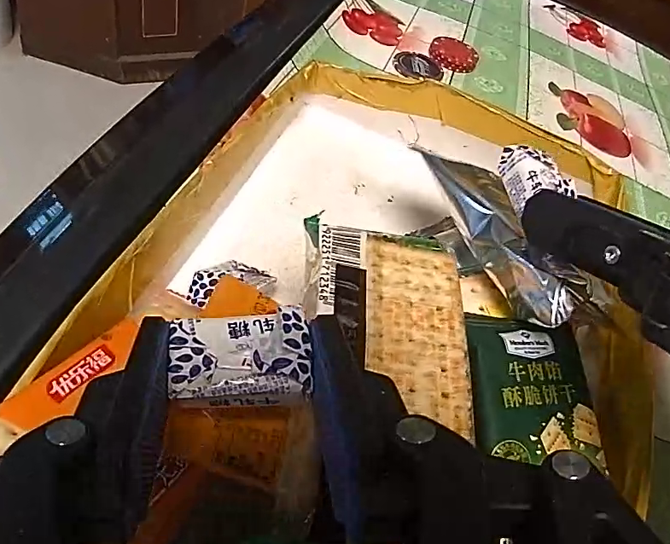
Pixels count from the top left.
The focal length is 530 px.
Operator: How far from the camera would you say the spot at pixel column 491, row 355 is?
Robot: 157 millimetres.
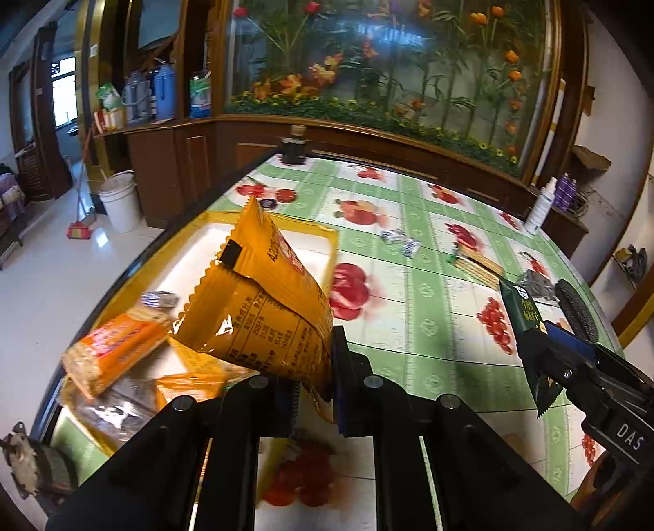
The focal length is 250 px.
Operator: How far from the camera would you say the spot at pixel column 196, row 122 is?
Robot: 1074 millimetres.
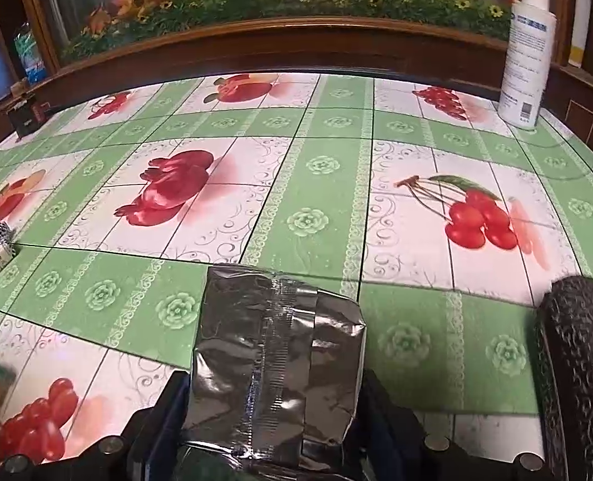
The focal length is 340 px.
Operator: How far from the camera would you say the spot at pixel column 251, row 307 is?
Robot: 118 millimetres.
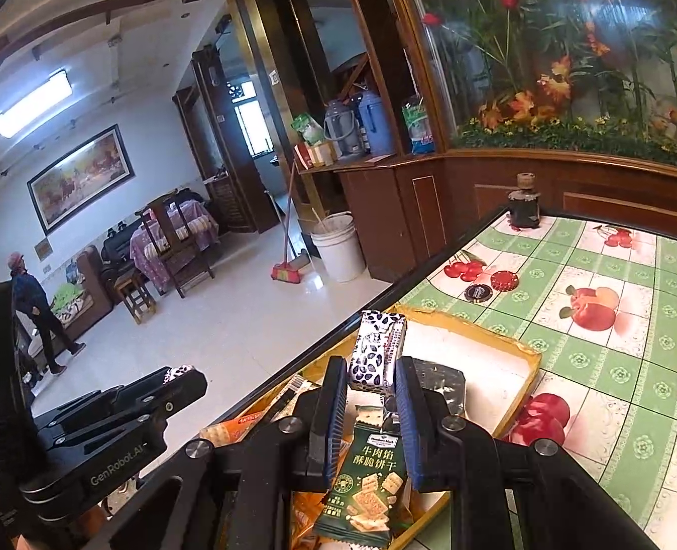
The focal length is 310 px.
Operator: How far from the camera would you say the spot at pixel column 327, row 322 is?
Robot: 1722 millimetres.
